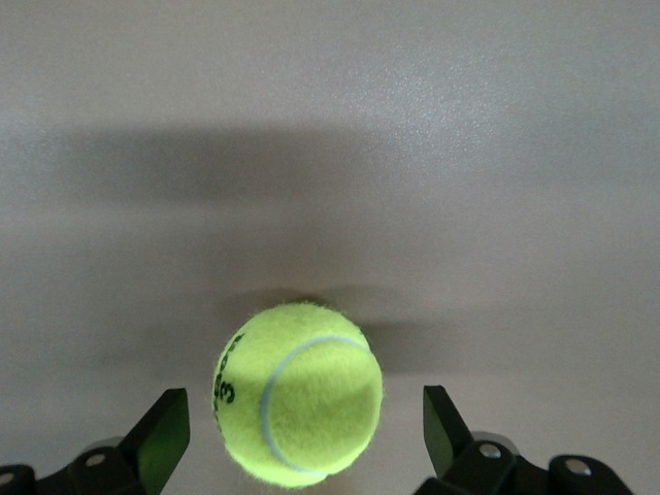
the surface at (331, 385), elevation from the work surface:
49 mm.
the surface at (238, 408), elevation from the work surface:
53 mm.
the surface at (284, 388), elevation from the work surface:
53 mm.
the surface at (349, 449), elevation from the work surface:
54 mm.
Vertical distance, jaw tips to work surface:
30 mm.
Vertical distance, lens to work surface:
172 mm.
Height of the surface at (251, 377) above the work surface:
49 mm.
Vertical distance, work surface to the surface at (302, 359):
46 mm.
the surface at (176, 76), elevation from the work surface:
0 mm.
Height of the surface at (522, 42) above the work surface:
0 mm.
